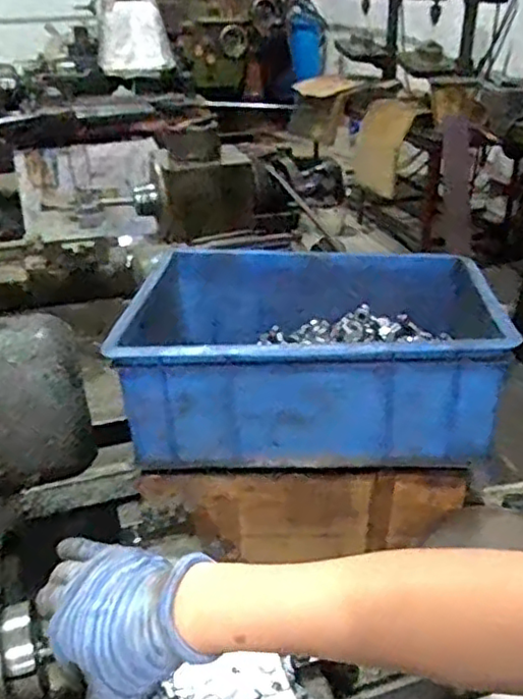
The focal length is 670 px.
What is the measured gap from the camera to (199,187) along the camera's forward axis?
52.99 inches

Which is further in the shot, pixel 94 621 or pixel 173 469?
pixel 173 469

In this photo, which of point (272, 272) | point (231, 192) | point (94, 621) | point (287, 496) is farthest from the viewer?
point (231, 192)

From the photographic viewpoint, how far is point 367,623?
0.322 meters

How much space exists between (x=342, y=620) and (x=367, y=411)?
33.9 cm

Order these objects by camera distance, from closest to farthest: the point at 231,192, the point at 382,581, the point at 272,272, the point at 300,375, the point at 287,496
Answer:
the point at 382,581, the point at 300,375, the point at 287,496, the point at 272,272, the point at 231,192

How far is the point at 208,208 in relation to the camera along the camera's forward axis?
1.361 meters

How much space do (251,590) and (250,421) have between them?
1.056ft

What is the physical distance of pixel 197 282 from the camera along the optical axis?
887 millimetres

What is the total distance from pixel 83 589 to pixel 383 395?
0.345 metres

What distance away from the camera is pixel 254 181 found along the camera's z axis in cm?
138.3

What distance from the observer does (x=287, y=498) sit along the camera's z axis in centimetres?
71.5

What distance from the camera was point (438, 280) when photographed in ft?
2.875

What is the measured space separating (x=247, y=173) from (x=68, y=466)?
810 millimetres

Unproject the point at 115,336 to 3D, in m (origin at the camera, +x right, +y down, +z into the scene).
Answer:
(-0.138, -0.010, 0.653)

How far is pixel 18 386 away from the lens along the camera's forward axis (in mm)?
706

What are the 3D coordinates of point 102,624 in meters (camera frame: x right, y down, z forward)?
(-0.092, 0.159, 0.380)

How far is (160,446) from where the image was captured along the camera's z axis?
687mm

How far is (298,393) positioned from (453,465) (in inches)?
7.12

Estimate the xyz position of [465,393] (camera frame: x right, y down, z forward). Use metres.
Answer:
(0.197, 0.043, 0.631)

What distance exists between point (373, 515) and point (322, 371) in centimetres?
19.5

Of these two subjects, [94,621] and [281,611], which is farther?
[94,621]
